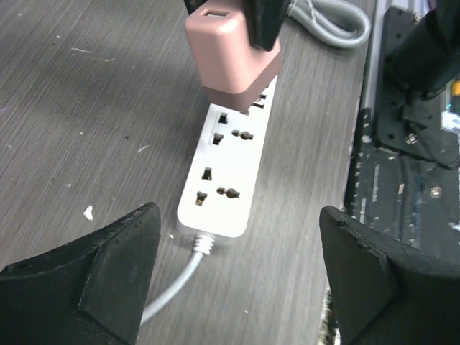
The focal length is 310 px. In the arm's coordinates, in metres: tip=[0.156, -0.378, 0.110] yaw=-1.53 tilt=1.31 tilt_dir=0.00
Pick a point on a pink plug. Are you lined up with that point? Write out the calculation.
Pink plug: at (231, 54)
Spot straight below the gripper: (219, 251)
Gap right in the picture ≈ -0.011 m (as if seen from straight overhead; perspective puts the point's pixel right of the landing spot)
Gap up in the picture ≈ 0.053 m
Picture right, in the arm's axes = (cos(yaw), sin(yaw)) = (cos(-1.53), sin(-1.53)) = (0.041, -0.999)
Picture up, in the arm's axes = (-sin(yaw), cos(yaw)) = (0.999, 0.041)
Move = gap right × picture right + gap up × picture up = -0.011 × (0.041, -0.999) + 0.053 × (0.999, 0.041) = (0.052, 0.013) m
Goal = tip + move = (0.156, -0.378) + (0.052, 0.013) = (0.208, -0.365) m
Distance to move = √(0.052² + 0.013²) = 0.054 m
Lined up (within 0.02 m)? 0.054 ≥ 0.02, so no
